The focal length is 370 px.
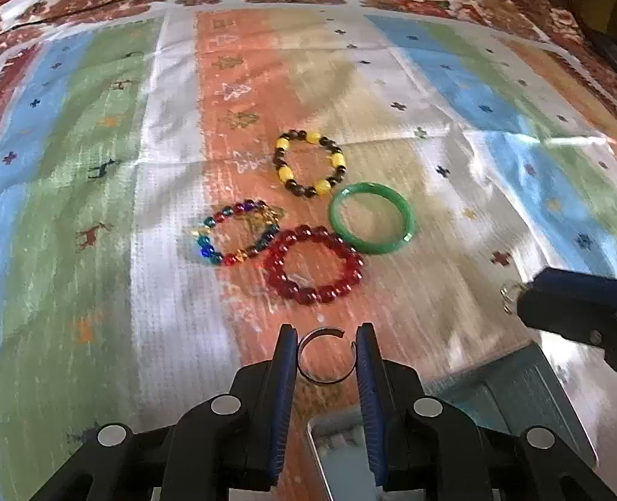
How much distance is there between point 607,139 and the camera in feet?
1.608

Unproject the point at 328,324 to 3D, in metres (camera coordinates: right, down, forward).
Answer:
(0.014, 0.051, 0.252)

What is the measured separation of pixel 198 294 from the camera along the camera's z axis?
25.1 cm

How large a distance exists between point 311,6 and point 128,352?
26.35 inches

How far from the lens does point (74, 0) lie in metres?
0.556

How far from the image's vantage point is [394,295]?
0.271 meters

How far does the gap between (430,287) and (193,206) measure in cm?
20.1

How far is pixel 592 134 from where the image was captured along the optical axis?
1.583 feet

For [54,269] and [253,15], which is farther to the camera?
[253,15]

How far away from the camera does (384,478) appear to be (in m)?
0.064

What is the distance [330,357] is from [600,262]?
31.3 centimetres

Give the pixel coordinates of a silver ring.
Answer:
[324, 356]

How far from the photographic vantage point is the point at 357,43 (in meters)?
0.514

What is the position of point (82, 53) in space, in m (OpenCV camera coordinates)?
(-0.358, -0.305, 0.444)

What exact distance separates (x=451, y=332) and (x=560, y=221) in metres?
0.218

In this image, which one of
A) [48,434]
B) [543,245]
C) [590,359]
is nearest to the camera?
[48,434]

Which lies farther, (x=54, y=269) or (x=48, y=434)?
(x=54, y=269)

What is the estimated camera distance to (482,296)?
274 mm
